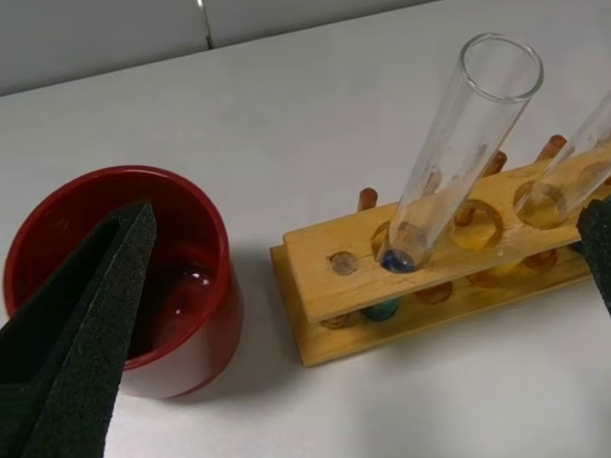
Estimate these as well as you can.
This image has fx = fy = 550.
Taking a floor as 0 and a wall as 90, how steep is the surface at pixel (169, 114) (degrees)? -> 0
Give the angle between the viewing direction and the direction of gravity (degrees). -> 26
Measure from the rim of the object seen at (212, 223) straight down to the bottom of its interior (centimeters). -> 8.6
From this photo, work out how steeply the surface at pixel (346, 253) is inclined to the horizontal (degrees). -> 3
